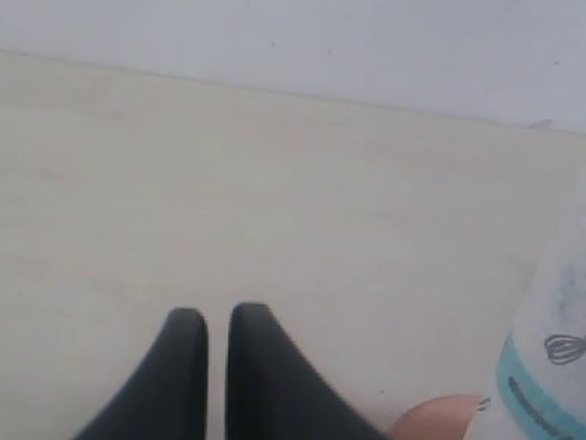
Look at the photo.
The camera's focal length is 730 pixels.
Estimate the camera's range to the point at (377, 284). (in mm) about 467 millimetres
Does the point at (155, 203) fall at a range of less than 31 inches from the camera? yes
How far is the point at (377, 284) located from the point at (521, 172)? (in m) about 0.24 metres
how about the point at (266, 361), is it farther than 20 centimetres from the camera no
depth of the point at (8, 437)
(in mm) about 314 millimetres
